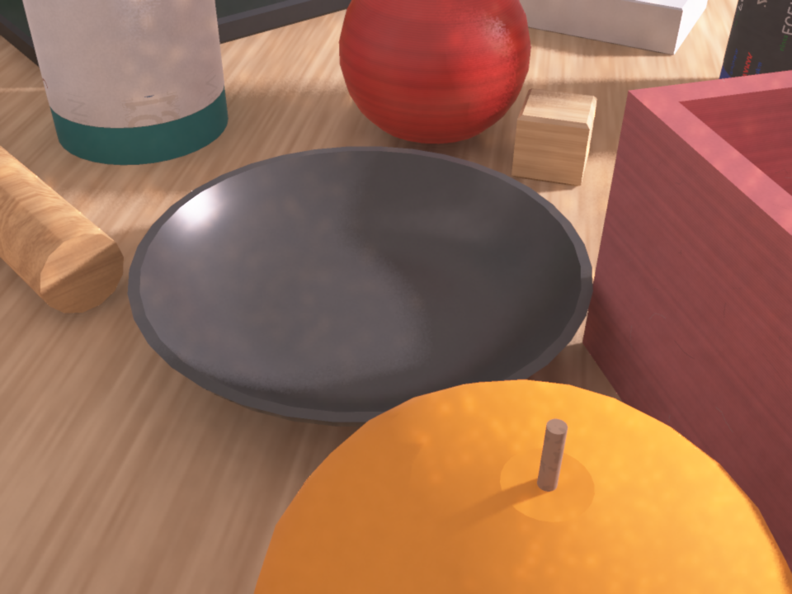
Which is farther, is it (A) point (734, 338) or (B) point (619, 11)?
(B) point (619, 11)

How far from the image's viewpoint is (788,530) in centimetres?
16.9

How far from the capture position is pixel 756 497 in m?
0.177

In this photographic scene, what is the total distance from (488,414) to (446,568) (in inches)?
1.00

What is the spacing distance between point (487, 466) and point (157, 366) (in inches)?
5.70

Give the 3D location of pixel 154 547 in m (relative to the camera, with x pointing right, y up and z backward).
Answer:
(-0.052, -0.054, -0.191)

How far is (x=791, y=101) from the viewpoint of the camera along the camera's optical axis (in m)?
0.204

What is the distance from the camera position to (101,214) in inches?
11.59

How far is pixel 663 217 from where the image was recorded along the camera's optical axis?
19.4 centimetres

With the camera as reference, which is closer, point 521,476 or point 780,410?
point 521,476

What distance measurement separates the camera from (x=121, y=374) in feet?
0.767

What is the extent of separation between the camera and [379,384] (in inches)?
8.89

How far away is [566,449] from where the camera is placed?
11.5 cm

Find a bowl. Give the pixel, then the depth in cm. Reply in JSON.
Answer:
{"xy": [357, 281], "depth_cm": 26.0}

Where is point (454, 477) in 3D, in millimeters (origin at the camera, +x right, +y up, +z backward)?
(7, -23, -112)

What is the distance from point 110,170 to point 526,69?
0.503ft

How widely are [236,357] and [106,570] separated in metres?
0.064

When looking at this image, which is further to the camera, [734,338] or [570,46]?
[570,46]
